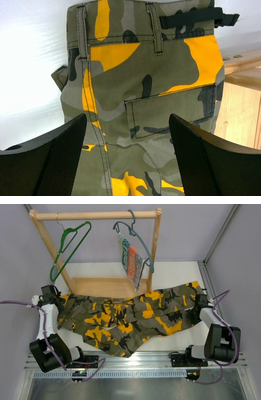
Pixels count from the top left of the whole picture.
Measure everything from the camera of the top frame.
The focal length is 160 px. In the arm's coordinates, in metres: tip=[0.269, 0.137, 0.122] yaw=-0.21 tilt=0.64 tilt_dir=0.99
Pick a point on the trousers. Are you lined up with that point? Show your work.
Trousers: pixel (155, 81)
Spot straight below the gripper: (118, 105)
Gap right in the image ≈ 0.045 m
Gap up in the image ≈ 0.025 m
Image right, in the arm's axes = (cos(yaw), sin(yaw)) = (cos(-0.21), sin(-0.21)) = (0.978, -0.208)
Image up, in the arm's axes = (-sin(yaw), cos(yaw)) = (0.208, 0.978)
Move = gap right × image right + gap up × image up = 0.045 × (0.978, -0.208) + 0.025 × (0.208, 0.978) = (0.049, 0.015) m
Target = tip + move = (0.269, 0.137) + (0.049, 0.015) = (0.318, 0.152) m
Distance to move = √(0.049² + 0.015²) = 0.051 m
Lined up (within 0.02 m)? 0.051 ≥ 0.02, so no
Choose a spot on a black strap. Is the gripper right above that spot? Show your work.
Black strap: pixel (196, 18)
Spot straight below the gripper: (118, 105)
Gap right in the image ≈ 0.099 m
Gap up in the image ≈ 0.099 m
Image right, in the arm's axes = (cos(yaw), sin(yaw)) = (cos(-0.21), sin(-0.21)) = (0.978, -0.208)
Image up, in the arm's axes = (-sin(yaw), cos(yaw)) = (0.208, 0.978)
Move = gap right × image right + gap up × image up = 0.099 × (0.978, -0.208) + 0.099 × (0.208, 0.978) = (0.117, 0.076) m
Target = tip + move = (0.269, 0.137) + (0.117, 0.076) = (0.386, 0.213) m
Distance to move = √(0.117² + 0.076²) = 0.140 m
Lined up (within 0.02 m)? 0.140 ≥ 0.02, so no
